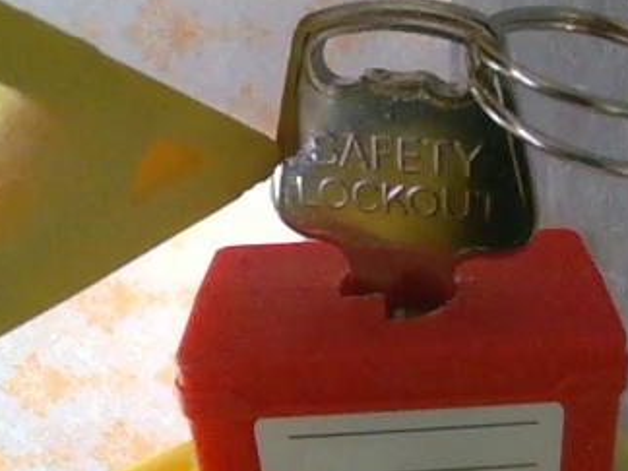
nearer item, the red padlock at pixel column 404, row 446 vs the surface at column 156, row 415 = red padlock at pixel column 404, row 446
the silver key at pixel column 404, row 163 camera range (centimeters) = 6.8
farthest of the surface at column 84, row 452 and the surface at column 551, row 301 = surface at column 84, row 452
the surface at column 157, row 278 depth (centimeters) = 64.6
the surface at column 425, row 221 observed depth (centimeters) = 6.7
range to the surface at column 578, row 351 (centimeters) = 6.1
